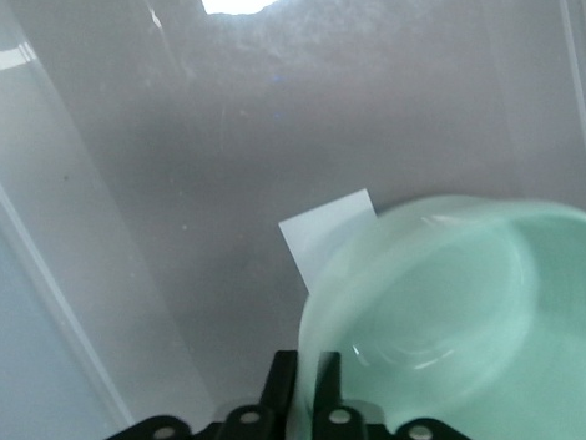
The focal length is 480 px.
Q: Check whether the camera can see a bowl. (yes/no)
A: Yes
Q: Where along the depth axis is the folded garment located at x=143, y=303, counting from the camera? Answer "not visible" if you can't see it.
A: not visible
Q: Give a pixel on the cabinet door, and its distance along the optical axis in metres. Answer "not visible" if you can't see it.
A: not visible
